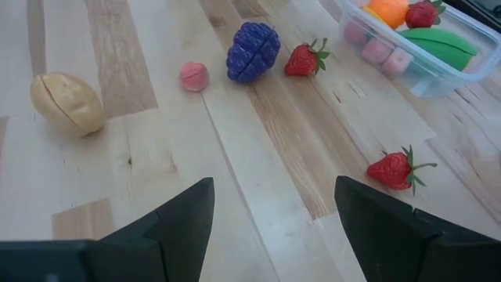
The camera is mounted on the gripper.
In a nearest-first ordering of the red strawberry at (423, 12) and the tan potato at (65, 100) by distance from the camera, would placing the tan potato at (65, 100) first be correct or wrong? Correct.
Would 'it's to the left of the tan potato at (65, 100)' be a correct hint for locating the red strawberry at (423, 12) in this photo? No.
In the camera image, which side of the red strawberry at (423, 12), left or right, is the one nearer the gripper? Left.
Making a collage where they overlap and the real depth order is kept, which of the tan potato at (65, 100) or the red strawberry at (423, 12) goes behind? The red strawberry.
